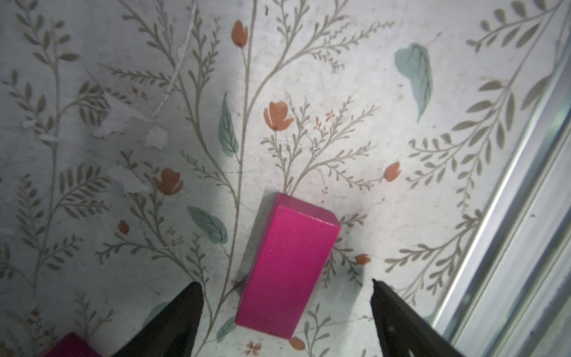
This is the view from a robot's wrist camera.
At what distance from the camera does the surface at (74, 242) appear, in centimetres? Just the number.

9.9

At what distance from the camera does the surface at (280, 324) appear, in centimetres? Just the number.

9.5

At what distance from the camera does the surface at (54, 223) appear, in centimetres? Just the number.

9.6

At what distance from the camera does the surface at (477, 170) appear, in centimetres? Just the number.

9.4

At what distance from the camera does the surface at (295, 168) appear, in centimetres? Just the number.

9.2

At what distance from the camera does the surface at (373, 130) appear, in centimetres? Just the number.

8.8

